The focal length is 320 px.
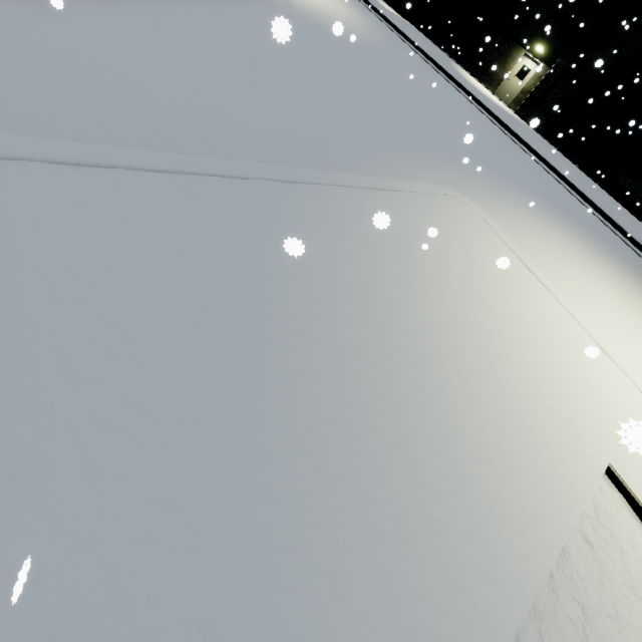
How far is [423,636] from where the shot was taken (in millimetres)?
2064

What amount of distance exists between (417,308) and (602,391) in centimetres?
339

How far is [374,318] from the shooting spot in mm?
3607

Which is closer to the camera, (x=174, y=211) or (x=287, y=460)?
(x=287, y=460)

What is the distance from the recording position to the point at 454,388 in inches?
138

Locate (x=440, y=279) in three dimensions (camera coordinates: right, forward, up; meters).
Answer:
(1.76, 4.70, 0.61)

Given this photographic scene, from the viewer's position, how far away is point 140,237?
2869 millimetres

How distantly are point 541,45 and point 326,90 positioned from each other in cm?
2095

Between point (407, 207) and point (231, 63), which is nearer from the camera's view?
point (407, 207)

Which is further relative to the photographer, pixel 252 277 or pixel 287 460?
pixel 252 277

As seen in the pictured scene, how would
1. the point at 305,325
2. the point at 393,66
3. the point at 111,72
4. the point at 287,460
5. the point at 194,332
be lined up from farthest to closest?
the point at 393,66 → the point at 111,72 → the point at 305,325 → the point at 194,332 → the point at 287,460

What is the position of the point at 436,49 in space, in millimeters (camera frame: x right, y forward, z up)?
(7991, 22141, 18716)

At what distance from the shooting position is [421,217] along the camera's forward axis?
5.66 meters

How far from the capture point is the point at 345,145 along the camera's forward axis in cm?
669

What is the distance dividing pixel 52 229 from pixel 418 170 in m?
7.48

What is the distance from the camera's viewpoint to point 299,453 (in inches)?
93.7

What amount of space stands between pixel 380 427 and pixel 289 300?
1468mm

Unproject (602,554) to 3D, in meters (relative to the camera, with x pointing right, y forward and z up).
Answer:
(2.86, 3.26, -2.37)

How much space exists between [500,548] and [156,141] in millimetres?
5716

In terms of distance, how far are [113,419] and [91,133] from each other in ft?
11.6

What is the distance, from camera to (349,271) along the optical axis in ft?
12.8

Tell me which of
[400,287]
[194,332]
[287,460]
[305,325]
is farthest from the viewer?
[400,287]

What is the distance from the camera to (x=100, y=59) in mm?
4660
